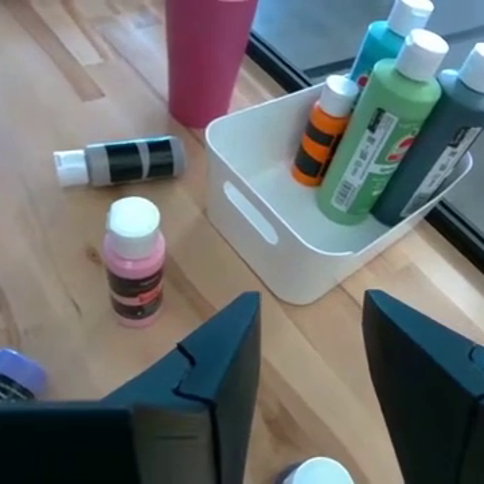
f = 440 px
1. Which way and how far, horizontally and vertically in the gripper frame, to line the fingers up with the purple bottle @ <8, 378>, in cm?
Aligning the claw with the purple bottle @ <8, 378> in gripper coordinates takes 15.3 cm left and 9.3 cm down.
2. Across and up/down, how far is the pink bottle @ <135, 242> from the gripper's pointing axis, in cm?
To center the pink bottle @ <135, 242> on the tool axis, the gripper moves 8.5 cm left and 2.5 cm down.
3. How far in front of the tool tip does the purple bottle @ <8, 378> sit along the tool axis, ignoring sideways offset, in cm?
9.1 cm ahead.
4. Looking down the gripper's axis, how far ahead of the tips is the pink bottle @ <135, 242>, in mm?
112 mm more.
